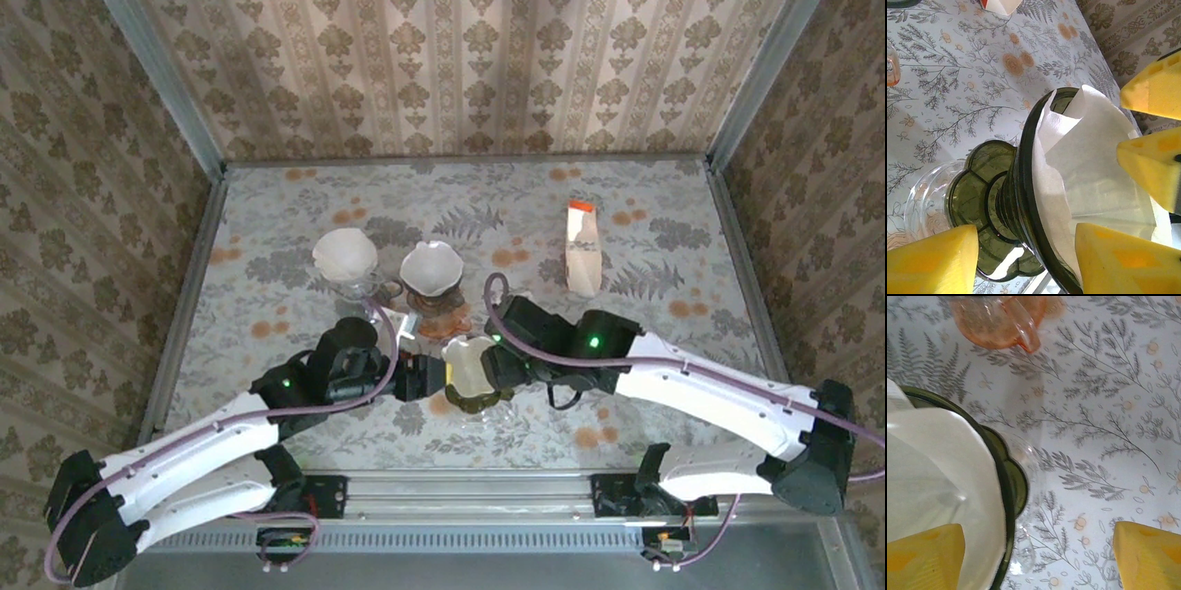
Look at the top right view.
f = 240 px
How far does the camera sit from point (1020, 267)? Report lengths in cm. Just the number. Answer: 15.4
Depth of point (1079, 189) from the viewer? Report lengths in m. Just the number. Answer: 0.151
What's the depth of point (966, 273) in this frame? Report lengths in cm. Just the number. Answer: 7.8
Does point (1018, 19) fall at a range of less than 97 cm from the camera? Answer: Yes
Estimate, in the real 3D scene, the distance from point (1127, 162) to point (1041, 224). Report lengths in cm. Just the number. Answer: 6.7
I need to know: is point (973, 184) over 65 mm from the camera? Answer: Yes
